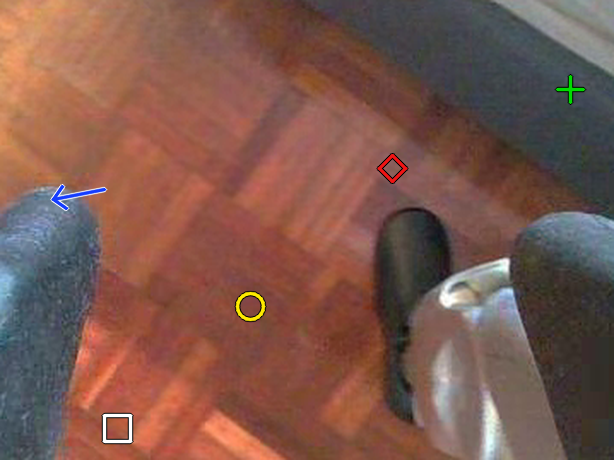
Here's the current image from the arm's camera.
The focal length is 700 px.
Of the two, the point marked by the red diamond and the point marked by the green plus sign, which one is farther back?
The point marked by the red diamond.
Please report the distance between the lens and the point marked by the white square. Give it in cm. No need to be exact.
About 69 centimetres.
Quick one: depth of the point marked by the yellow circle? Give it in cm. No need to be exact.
About 69 centimetres.
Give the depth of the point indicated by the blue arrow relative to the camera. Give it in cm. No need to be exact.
About 9 centimetres.
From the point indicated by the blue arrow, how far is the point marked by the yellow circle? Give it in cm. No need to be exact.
About 60 centimetres.
